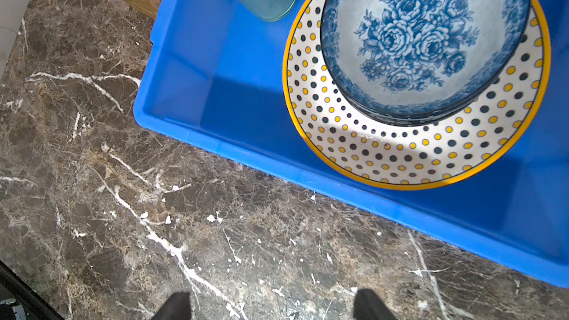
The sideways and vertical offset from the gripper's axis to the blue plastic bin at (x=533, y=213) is 0.20m to the right and 0.05m down.
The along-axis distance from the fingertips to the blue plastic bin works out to 0.11m.
